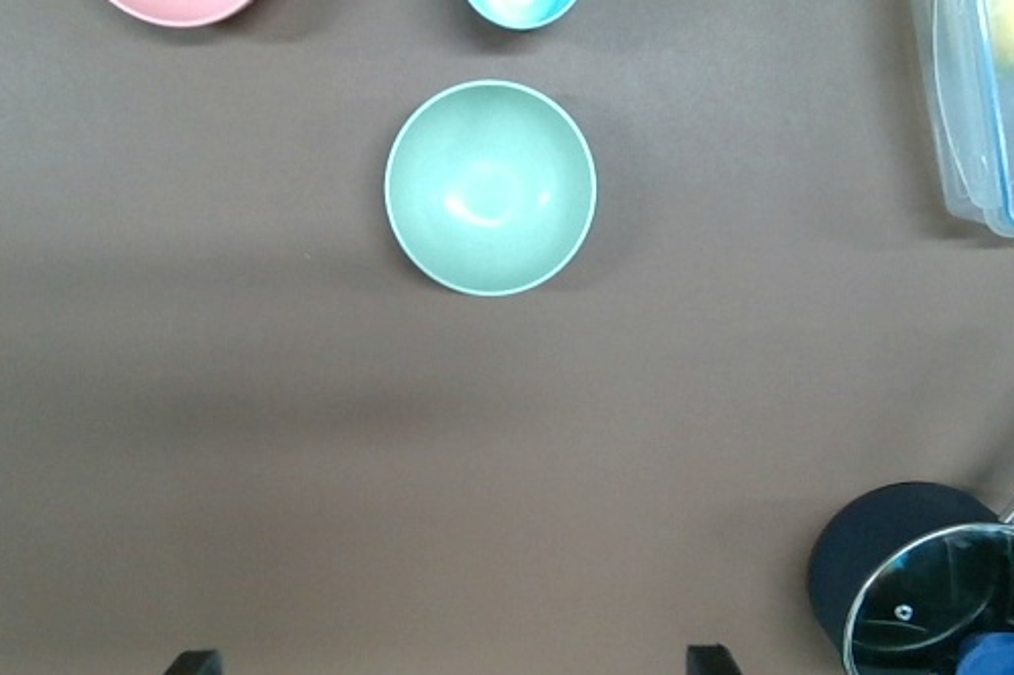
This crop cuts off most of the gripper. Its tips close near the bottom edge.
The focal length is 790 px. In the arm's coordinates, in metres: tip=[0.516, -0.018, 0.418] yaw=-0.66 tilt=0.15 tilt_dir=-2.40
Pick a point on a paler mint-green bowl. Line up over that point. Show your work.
Paler mint-green bowl: at (489, 185)
Spot straight below the gripper: (503, 300)
Offset right in the image ≈ -0.007 m
Offset up in the image ≈ 0.083 m
Image right, in the arm's axes = (cos(yaw), sin(yaw)) = (cos(-0.66), sin(-0.66)) = (0.790, -0.613)
Image up, in the arm's axes = (-sin(yaw), cos(yaw)) = (0.613, 0.790)
Move = offset right × image right + offset up × image up = -0.007 × (0.790, -0.613) + 0.083 × (0.613, 0.790) = (0.045, 0.070) m
New position = tip + move = (0.516, -0.018) + (0.045, 0.070) = (0.561, 0.052) m
Distance to move = √(0.045² + 0.070²) = 0.083 m
Lined up to begin with (within 0.02 m)? 0.083 ≥ 0.02, so no
